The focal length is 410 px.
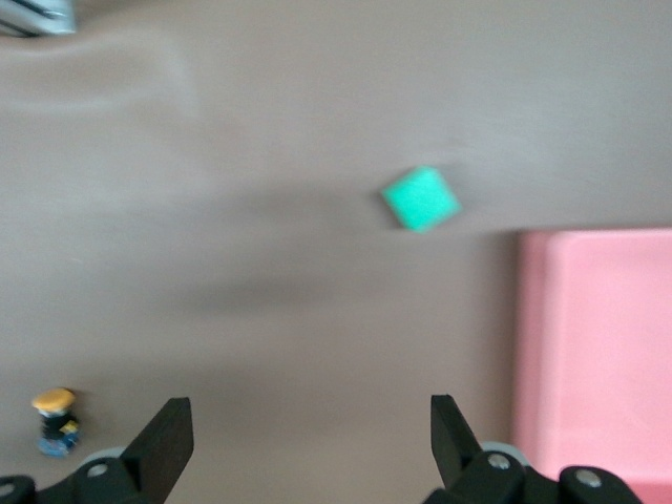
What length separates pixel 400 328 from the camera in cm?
46.6

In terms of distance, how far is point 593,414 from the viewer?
1.530 ft

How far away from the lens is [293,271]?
465 millimetres

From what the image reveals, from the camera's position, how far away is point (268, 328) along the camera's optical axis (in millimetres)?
481

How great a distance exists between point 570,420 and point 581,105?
1.153ft

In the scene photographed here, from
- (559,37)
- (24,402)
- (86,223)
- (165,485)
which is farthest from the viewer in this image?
(24,402)

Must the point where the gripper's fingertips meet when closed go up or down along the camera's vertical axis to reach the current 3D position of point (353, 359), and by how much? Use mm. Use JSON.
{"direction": "down", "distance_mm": 65}

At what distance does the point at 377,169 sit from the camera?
1.422 feet

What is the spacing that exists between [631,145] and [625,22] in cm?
11.5

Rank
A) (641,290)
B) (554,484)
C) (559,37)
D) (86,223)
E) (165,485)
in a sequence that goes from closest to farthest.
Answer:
(554,484) → (165,485) → (559,37) → (641,290) → (86,223)

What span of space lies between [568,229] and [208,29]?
0.43 meters

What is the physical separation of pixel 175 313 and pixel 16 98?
0.30 m

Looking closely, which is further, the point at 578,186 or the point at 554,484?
the point at 578,186

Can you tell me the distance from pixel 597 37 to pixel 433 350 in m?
0.36

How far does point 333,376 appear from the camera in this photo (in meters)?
0.49

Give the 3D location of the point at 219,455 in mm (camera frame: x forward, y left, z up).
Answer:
(522, 153, -261)

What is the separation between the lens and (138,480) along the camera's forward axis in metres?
0.11

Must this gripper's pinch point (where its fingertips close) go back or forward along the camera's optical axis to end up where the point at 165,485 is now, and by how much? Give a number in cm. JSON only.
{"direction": "back", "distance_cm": 4.0}

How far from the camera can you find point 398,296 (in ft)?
1.50

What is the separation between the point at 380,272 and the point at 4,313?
47.4cm

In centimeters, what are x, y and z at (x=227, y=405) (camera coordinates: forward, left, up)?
(50.7, 13.9, -19.1)

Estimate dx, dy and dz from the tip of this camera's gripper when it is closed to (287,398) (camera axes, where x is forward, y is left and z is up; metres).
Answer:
(0.333, 0.052, -0.118)

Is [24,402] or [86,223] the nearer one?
[86,223]

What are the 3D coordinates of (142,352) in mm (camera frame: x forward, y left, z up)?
(503, 244, -123)

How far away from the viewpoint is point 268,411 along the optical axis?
50.3 cm

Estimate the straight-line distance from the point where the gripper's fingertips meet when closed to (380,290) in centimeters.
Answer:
30.2

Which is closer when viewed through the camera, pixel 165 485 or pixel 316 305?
pixel 165 485
